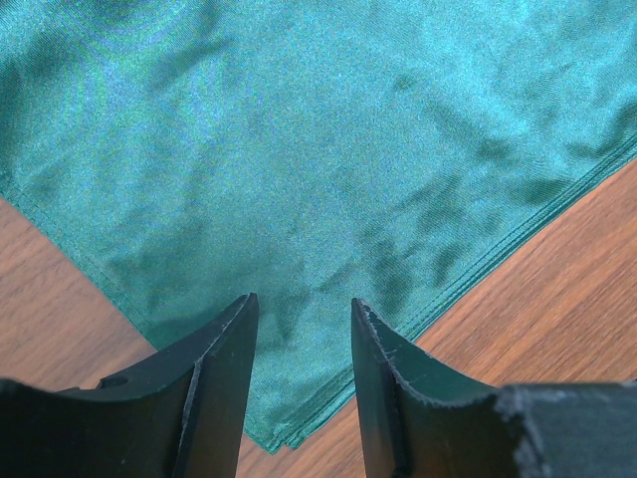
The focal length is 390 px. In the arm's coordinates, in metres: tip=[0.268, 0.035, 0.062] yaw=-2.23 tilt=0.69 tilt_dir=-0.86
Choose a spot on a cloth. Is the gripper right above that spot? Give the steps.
Cloth: at (313, 154)
Spot straight below the gripper: (291, 273)
Error right in the image ≈ 0.011 m
Error up in the image ≈ 0.059 m
Image right, in the arm's axes = (cos(yaw), sin(yaw)) = (cos(-2.23), sin(-2.23)) = (-0.612, -0.790)
Image up, in the arm's axes = (-sin(yaw), cos(yaw)) = (0.790, -0.612)
Move = error right · image right + error up · image up = 0.011 · (-0.612, -0.790) + 0.059 · (0.790, -0.612) = (0.040, -0.045) m
Target = tip + move = (0.268, 0.035) + (0.040, -0.045) = (0.308, -0.010) m
Distance to move = √(0.040² + (-0.045)²) = 0.060 m
Lined up (within 0.02 m)? 0.060 ≥ 0.02, so no
